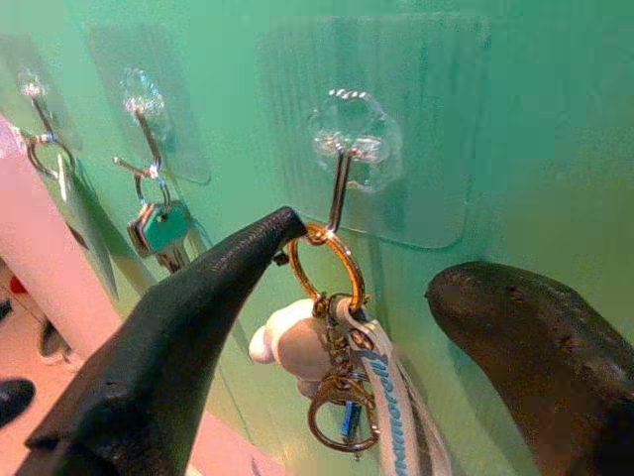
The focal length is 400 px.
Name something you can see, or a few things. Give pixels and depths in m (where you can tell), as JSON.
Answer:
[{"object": "small white charm", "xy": [291, 346], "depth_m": 0.124}, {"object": "blue-and-white strap", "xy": [380, 382], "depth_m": 0.114}, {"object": "keys", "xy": [342, 382], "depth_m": 0.125}, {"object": "brass key ring", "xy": [327, 264]}]

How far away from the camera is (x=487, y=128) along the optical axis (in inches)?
3.11

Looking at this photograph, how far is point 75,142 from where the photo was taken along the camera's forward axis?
0.209 meters

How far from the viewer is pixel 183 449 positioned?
69 millimetres

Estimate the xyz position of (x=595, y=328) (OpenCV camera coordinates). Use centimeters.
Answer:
(4.6, 1.6, 6.4)

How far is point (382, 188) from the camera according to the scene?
103 millimetres

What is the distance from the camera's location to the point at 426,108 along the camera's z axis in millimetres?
85

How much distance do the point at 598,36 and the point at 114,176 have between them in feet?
0.664

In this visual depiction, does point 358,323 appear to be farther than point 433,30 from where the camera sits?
Yes

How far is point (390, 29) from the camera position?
8.0 centimetres

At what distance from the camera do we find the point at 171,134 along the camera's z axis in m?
0.149

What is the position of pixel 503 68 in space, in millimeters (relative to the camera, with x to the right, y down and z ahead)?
(35, -30, 72)

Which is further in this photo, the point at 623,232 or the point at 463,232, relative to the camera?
the point at 463,232

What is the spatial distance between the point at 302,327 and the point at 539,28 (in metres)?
0.095

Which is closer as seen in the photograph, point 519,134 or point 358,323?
point 519,134

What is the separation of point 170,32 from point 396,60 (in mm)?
75

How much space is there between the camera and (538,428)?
71 millimetres

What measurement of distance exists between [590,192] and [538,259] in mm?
19
